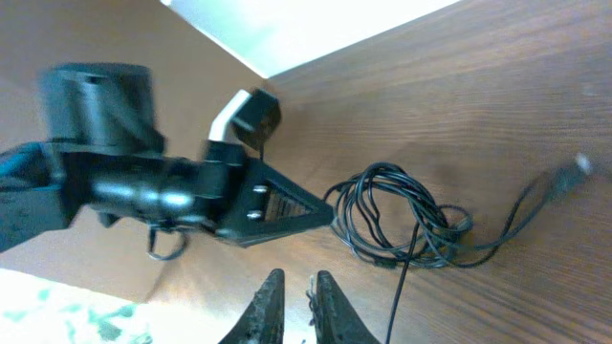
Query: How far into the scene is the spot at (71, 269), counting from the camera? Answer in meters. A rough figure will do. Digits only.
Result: 0.82
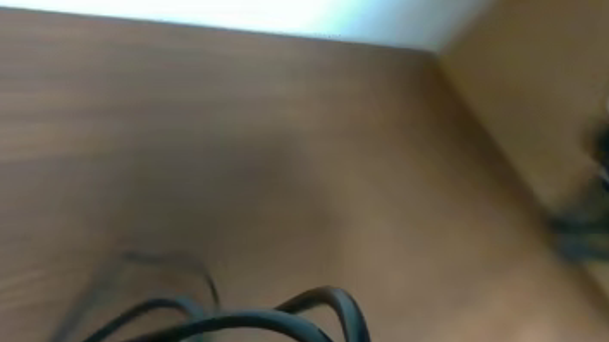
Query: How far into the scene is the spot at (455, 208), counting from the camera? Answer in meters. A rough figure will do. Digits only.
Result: 0.75
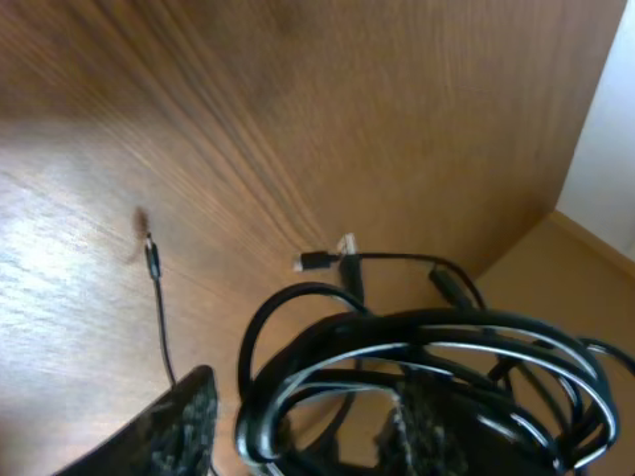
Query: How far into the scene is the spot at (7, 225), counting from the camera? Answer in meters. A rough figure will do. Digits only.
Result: 0.20
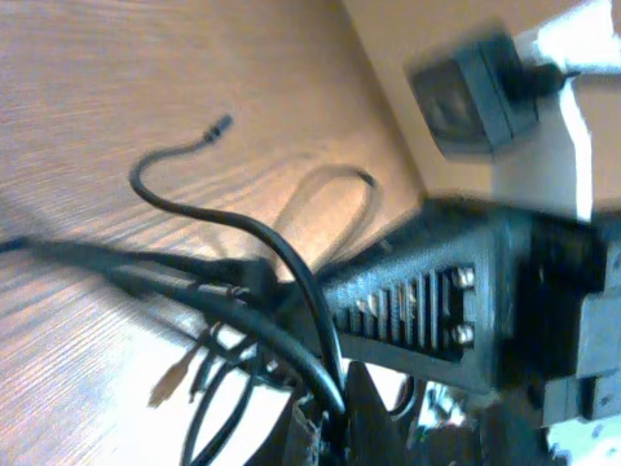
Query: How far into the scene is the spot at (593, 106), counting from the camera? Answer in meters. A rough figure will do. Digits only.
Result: 0.69
